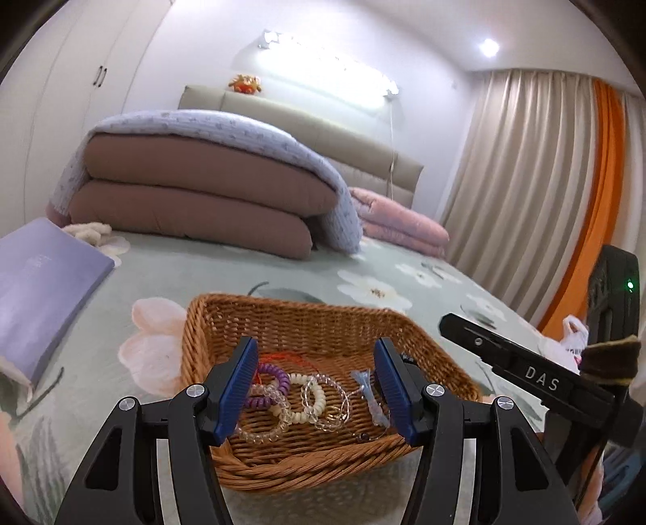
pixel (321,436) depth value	18.4 cm
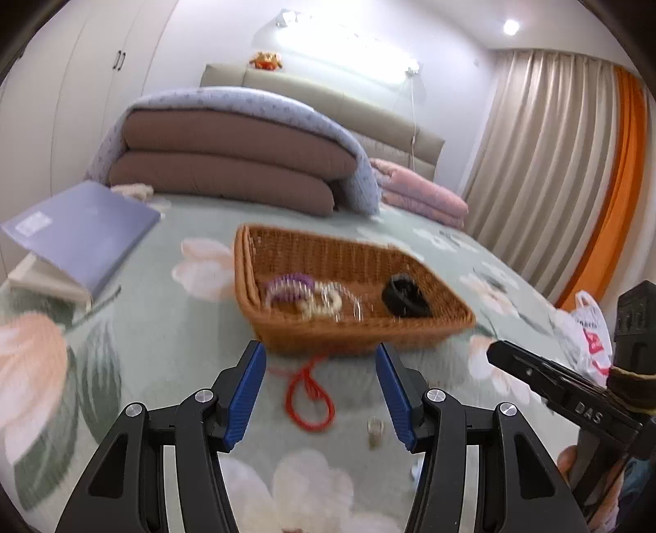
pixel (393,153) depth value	169.2 cm
